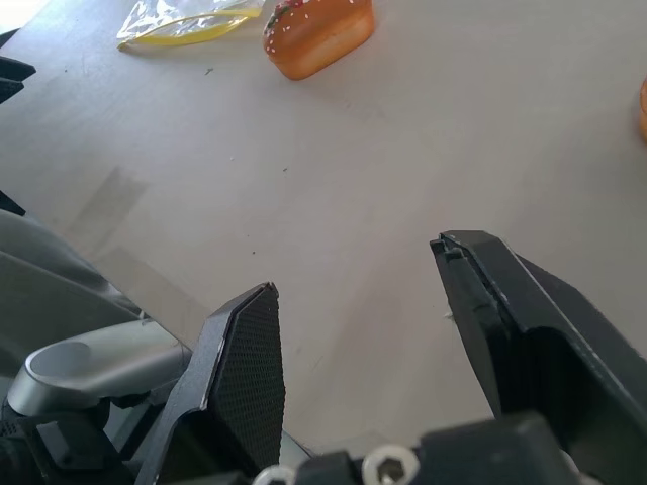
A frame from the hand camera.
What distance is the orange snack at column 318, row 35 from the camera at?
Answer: 26.1 centimeters
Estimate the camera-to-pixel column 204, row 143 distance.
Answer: 29.0 centimeters
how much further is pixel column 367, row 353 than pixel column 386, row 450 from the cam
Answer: 10.7 centimeters
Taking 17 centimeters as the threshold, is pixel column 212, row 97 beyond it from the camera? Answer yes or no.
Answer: Yes
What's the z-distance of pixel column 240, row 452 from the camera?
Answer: 6.7 centimeters
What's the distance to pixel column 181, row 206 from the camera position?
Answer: 26.9 centimeters
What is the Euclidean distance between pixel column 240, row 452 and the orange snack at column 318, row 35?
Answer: 25.9 centimeters
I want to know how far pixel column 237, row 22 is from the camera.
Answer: 36.7 centimeters
